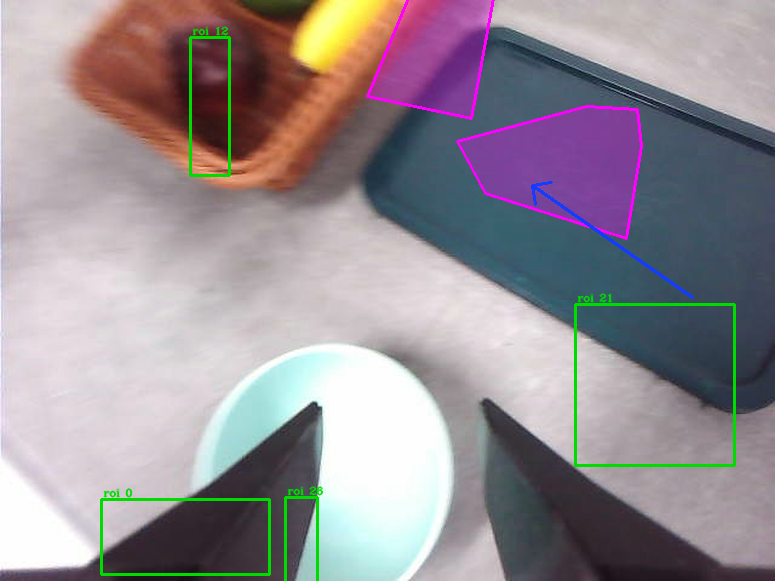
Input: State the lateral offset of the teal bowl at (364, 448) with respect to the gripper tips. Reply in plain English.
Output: Probably 0.7 inches to the left.
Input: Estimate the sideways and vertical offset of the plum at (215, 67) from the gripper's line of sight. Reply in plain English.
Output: Move 4.6 inches to the left and 3.1 inches up to align with the plum at (215, 67).
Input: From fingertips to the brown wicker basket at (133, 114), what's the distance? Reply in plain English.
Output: Around 12.2 inches, I'd say.
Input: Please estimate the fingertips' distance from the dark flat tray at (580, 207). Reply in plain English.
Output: I estimate 9.7 inches.
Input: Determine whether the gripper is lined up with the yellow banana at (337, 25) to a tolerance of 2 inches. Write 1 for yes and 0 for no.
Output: 0
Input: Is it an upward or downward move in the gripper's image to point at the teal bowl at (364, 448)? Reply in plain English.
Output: Move the hand down.
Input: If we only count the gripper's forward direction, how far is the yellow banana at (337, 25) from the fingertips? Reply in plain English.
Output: The yellow banana at (337, 25): 11.2 inches.
